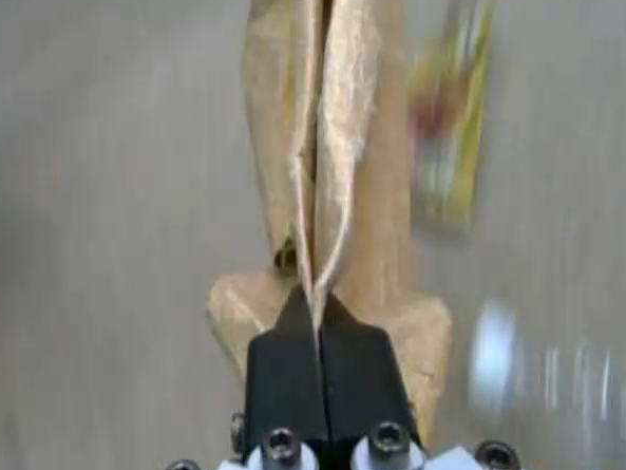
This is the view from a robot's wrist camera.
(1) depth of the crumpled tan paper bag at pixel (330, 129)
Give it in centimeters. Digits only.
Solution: 13.8
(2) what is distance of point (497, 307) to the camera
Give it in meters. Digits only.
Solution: 0.387
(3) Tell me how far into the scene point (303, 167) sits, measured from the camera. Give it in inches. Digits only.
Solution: 5.5
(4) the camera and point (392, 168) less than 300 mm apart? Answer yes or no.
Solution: Yes.
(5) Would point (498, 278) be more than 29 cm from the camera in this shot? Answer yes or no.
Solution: Yes.
